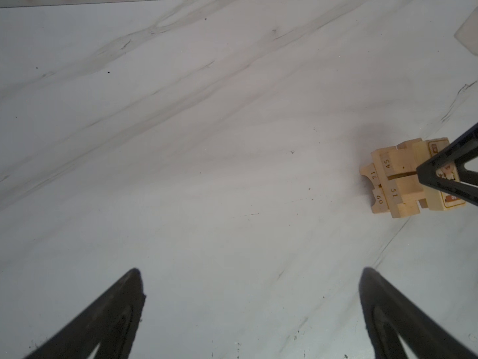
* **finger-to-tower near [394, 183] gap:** 0.214m
